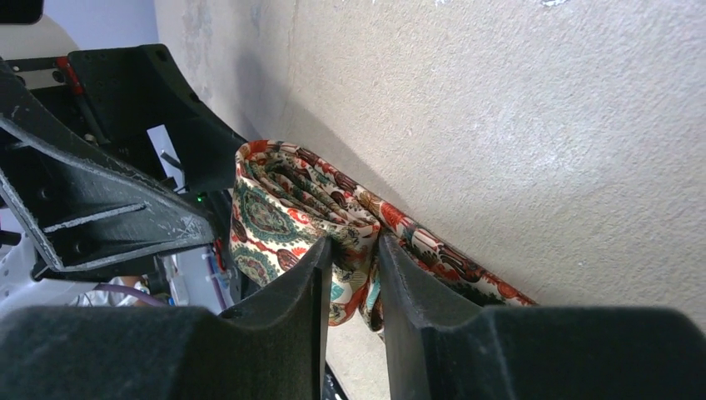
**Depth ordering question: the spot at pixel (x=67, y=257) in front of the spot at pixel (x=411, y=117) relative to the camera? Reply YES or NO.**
NO.

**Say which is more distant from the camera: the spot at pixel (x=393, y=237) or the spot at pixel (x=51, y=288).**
The spot at pixel (x=51, y=288).

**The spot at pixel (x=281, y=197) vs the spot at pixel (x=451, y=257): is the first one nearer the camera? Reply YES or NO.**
NO.

